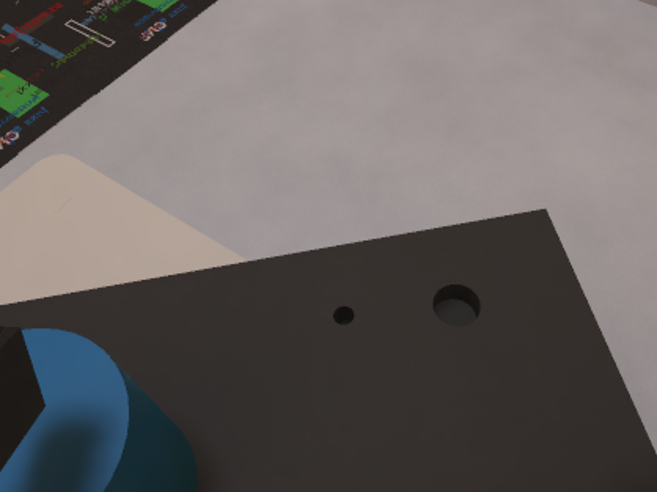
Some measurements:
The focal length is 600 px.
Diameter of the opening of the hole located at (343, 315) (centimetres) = 0.5
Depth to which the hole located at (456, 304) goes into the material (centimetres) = 0.8
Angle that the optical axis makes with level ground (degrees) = 56
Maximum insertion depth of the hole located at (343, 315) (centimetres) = 0.8
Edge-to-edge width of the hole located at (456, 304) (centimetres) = 1.2
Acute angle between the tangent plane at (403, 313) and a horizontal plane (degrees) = 0
